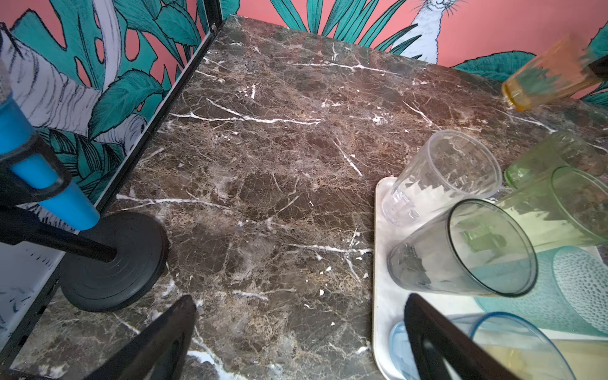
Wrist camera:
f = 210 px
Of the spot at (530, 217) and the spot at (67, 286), the spot at (67, 286) is lower.
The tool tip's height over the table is 211 millimeters.
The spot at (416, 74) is 0 millimeters above the table.
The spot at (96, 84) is 74 millimeters above the table.
